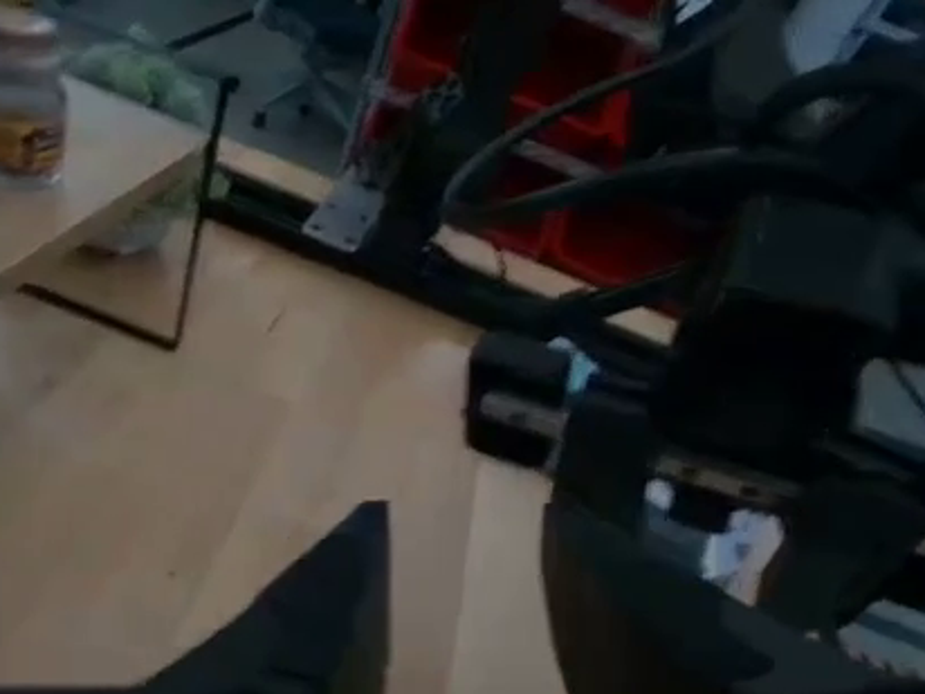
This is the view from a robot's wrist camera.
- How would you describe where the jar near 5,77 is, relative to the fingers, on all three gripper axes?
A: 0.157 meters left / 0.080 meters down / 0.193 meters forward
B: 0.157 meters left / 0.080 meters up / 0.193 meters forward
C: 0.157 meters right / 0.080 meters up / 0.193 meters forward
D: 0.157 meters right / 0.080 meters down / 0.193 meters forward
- B
